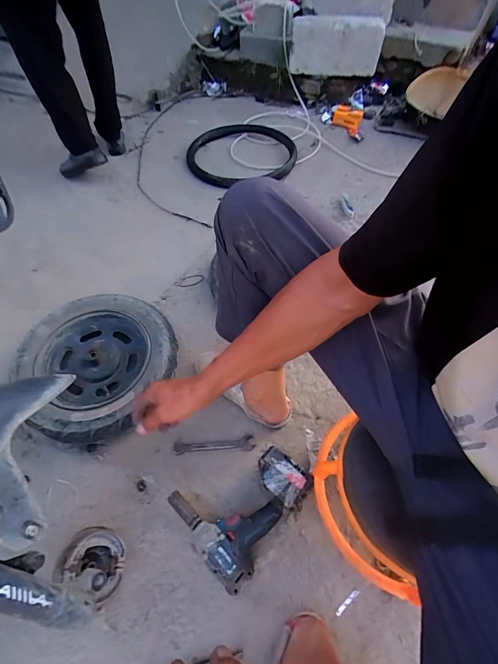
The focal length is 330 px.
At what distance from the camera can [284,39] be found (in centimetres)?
162.5

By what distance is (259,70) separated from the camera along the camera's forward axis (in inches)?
67.06

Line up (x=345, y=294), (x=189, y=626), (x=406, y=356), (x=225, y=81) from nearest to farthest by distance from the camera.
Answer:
(x=345, y=294), (x=406, y=356), (x=189, y=626), (x=225, y=81)

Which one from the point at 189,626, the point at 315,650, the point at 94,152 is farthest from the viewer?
the point at 94,152

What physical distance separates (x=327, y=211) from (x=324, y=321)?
929mm

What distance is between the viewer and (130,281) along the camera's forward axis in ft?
3.58

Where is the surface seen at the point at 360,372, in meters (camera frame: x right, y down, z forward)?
(0.157, 0.058, 0.459)

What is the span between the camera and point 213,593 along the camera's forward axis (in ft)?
1.95

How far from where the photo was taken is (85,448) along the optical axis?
0.74 m

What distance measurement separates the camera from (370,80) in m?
1.68

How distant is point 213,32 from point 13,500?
2260 millimetres

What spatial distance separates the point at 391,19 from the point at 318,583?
2269 mm

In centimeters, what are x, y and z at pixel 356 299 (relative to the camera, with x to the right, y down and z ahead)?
(12.8, -3.8, 38.7)

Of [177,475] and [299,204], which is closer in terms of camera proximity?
[177,475]

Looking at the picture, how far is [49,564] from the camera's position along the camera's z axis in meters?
0.60

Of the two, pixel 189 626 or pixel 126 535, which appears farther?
pixel 126 535

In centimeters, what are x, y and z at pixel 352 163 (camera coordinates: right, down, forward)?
(43.8, -71.7, 138.2)

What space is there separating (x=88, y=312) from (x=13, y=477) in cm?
56.2

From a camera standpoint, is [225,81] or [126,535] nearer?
[126,535]

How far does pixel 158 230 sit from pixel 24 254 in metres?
0.42

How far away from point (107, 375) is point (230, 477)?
0.38 m

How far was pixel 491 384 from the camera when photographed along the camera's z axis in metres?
0.26

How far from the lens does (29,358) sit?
2.549 feet
